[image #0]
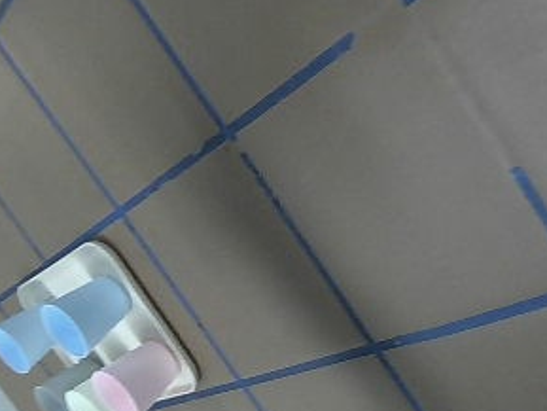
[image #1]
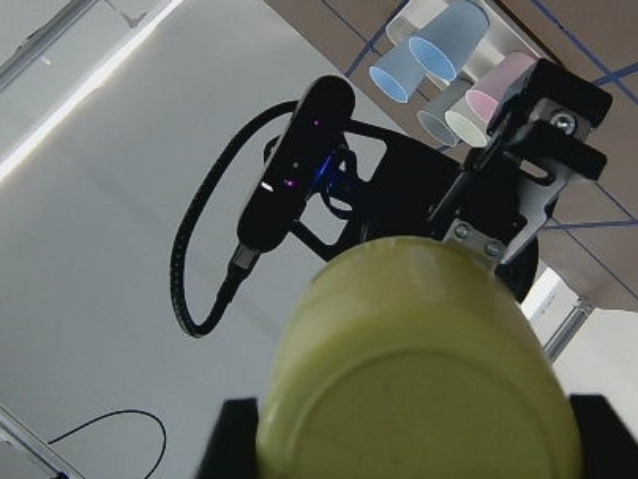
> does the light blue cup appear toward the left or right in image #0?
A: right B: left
B
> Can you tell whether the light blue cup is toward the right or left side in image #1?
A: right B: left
A
